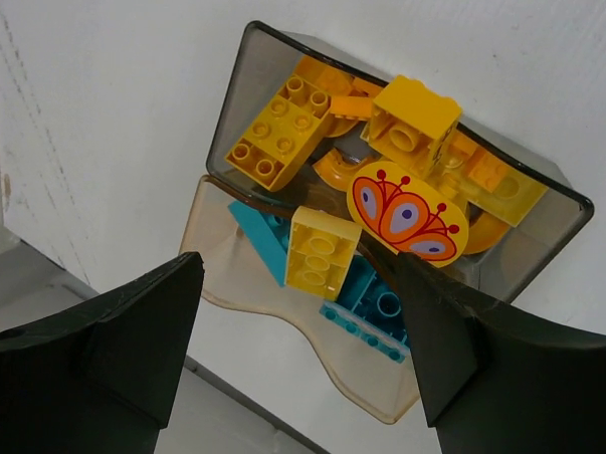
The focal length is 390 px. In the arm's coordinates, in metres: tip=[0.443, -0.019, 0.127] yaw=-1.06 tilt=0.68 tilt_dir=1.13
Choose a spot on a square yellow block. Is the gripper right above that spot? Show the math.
Square yellow block: pixel (418, 124)
Spot straight below the gripper: (331, 229)
Error right in the picture ~ 0.034 m
Error up in the picture ~ 0.048 m
Picture right, in the arm's axes = (cos(yaw), sin(yaw)) = (cos(-1.06), sin(-1.06)) = (0.489, -0.872)
Picture up, in the arm's axes = (-sin(yaw), cos(yaw)) = (0.872, 0.489)
Move = error right * picture right + error up * picture up = 0.034 * (0.489, -0.872) + 0.048 * (0.872, 0.489) = (0.058, -0.006) m
Target = tip + move = (0.443, -0.019) + (0.058, -0.006) = (0.501, -0.025) m
Distance to move = sqrt(0.058**2 + (-0.006)**2) = 0.058 m
Lined up (within 0.02 m)? 0.058 >= 0.02, so no
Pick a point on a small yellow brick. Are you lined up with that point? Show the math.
Small yellow brick: pixel (324, 252)
Spot straight below the gripper: (331, 229)
Error right in the picture ~ -0.007 m
Error up in the picture ~ -0.016 m
Picture right, in the arm's axes = (cos(yaw), sin(yaw)) = (cos(-1.06), sin(-1.06)) = (0.489, -0.872)
Picture up, in the arm's axes = (-sin(yaw), cos(yaw)) = (0.872, 0.489)
Move = error right * picture right + error up * picture up = -0.007 * (0.489, -0.872) + (-0.016) * (0.872, 0.489) = (-0.017, -0.002) m
Target = tip + move = (0.443, -0.019) + (-0.017, -0.002) = (0.426, -0.021) m
Distance to move = sqrt((-0.017)**2 + (-0.002)**2) = 0.017 m
Lined up (within 0.02 m)? 0.017 < 0.02, so yes
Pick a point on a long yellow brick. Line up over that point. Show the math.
Long yellow brick: pixel (279, 138)
Spot straight below the gripper: (331, 229)
Error right in the picture ~ -0.040 m
Error up in the picture ~ 0.035 m
Picture right, in the arm's axes = (cos(yaw), sin(yaw)) = (cos(-1.06), sin(-1.06)) = (0.489, -0.872)
Picture up, in the arm's axes = (-sin(yaw), cos(yaw)) = (0.872, 0.489)
Move = error right * picture right + error up * picture up = -0.040 * (0.489, -0.872) + 0.035 * (0.872, 0.489) = (0.011, 0.052) m
Target = tip + move = (0.443, -0.019) + (0.011, 0.052) = (0.454, 0.033) m
Distance to move = sqrt(0.011**2 + 0.052**2) = 0.053 m
Lined up already (within 0.02 m)? 0.053 >= 0.02, so no
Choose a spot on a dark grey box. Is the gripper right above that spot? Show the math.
Dark grey box: pixel (236, 101)
Spot straight below the gripper: (331, 229)
Error right in the picture ~ -0.053 m
Error up in the picture ~ 0.054 m
Picture right, in the arm's axes = (cos(yaw), sin(yaw)) = (cos(-1.06), sin(-1.06)) = (0.489, -0.872)
Picture up, in the arm's axes = (-sin(yaw), cos(yaw)) = (0.872, 0.489)
Move = error right * picture right + error up * picture up = -0.053 * (0.489, -0.872) + 0.054 * (0.872, 0.489) = (0.021, 0.073) m
Target = tip + move = (0.443, -0.019) + (0.021, 0.073) = (0.464, 0.054) m
Distance to move = sqrt(0.021**2 + 0.073**2) = 0.076 m
Lined up (within 0.02 m)? 0.076 >= 0.02, so no
